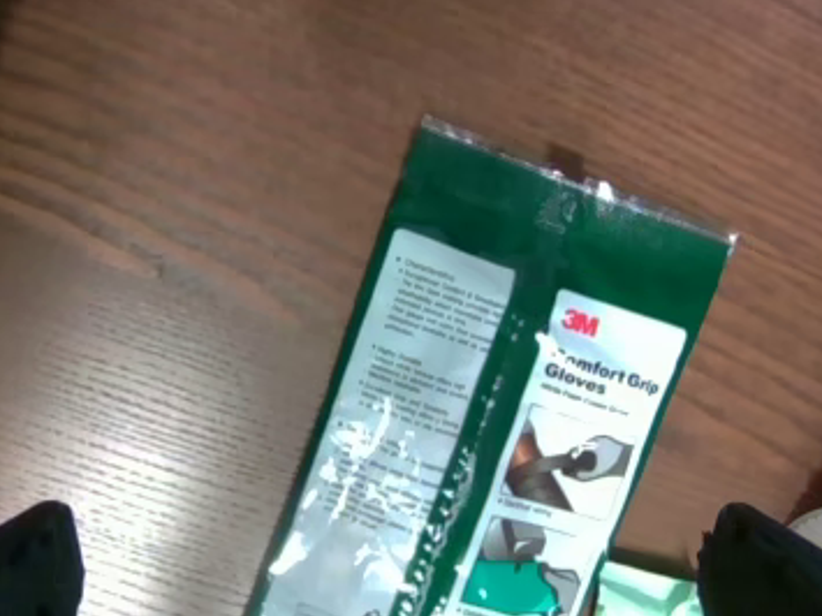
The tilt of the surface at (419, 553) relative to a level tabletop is 5°.
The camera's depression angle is 76°.
